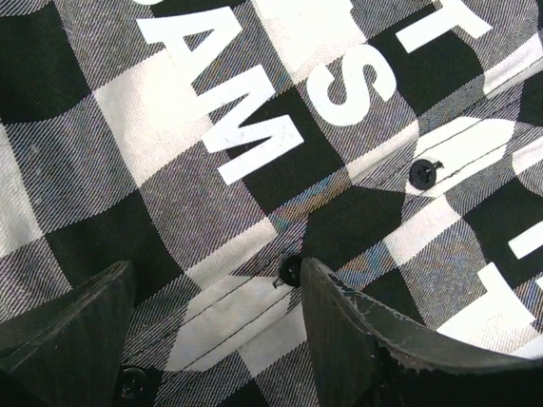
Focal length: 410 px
<question>With the camera turned upside down around its lens axis, which side of the black button at column 424, row 168 would the white lettering at column 251, row 86 be on, left or right?</question>
<answer>right</answer>
<question>If y counts upward from the bottom of the image, does min(y of the white lettering at column 251, row 86, y of the black button at column 424, row 168) equal the y of the white lettering at column 251, row 86?</question>
<answer>no</answer>
<question>If the white lettering at column 251, row 86 were pushed sideways until it fit snugly against the black button at column 424, row 168, which way would it travel in the photo, right or left?</question>
<answer>right</answer>
<question>Plotting raw top-origin pixel (x, y) centers on a standard y-up chart, which point sits nearer the chart's top, the white lettering at column 251, row 86 or the black button at column 424, row 168?</question>
<answer>the black button</answer>
<question>Which image half, right or left, should the arm drop a lid in so it is on the other side from the part of the fabric at column 178, row 121?</question>
<answer>right</answer>
